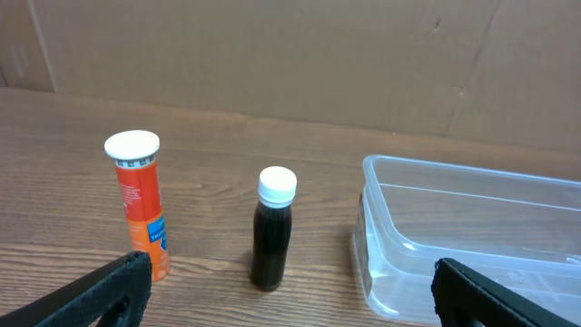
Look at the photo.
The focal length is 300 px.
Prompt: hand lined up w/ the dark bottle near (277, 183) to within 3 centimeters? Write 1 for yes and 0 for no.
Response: 0

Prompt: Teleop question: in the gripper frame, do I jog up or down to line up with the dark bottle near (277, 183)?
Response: down

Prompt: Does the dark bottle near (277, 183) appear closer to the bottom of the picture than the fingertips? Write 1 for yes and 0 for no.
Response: 0

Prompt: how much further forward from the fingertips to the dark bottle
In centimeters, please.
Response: 12.4

